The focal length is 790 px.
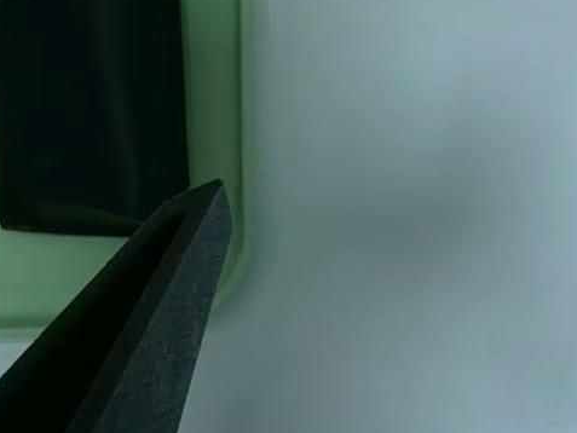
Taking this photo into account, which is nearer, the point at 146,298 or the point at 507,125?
the point at 146,298

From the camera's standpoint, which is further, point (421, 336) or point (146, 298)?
point (421, 336)

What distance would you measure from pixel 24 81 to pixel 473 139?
0.511 feet

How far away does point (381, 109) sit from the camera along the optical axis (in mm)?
294

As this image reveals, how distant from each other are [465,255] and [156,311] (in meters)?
0.202

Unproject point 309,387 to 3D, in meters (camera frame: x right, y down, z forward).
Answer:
(0.008, 0.062, 0.290)

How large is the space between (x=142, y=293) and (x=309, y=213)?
0.199 meters

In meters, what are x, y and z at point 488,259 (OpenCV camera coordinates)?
(0.073, 0.016, 0.279)

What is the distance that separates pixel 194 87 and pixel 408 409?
144 mm

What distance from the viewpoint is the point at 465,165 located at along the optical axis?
0.935 feet

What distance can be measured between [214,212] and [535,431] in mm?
196

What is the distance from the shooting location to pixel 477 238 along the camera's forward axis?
28.1cm

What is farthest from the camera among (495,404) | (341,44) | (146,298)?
(341,44)

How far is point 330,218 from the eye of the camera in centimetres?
29.4

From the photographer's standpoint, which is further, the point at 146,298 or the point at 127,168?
the point at 127,168

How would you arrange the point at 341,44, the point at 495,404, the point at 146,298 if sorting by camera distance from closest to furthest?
the point at 146,298, the point at 495,404, the point at 341,44

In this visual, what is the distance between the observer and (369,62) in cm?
29.7

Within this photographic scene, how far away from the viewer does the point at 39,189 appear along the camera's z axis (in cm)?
29.4

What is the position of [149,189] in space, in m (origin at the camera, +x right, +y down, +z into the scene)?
(-0.045, -0.009, 0.280)

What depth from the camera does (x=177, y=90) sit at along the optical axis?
293 mm

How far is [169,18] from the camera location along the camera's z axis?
29.2 cm

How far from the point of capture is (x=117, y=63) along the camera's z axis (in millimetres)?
279

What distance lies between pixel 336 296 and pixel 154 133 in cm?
8.5
